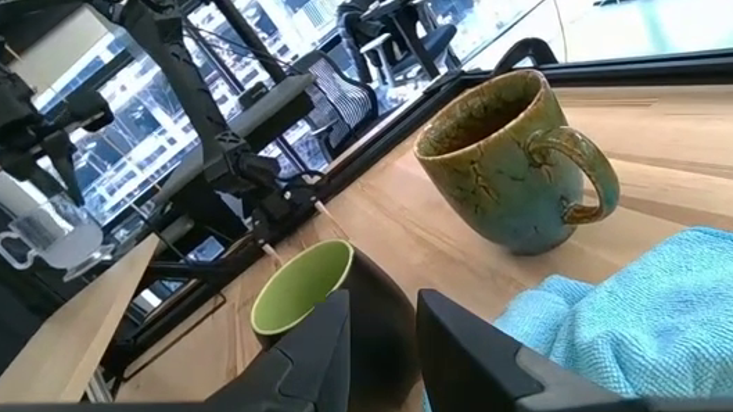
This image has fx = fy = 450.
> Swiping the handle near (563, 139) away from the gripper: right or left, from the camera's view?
Right.
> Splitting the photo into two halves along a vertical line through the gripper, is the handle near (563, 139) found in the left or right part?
Right.
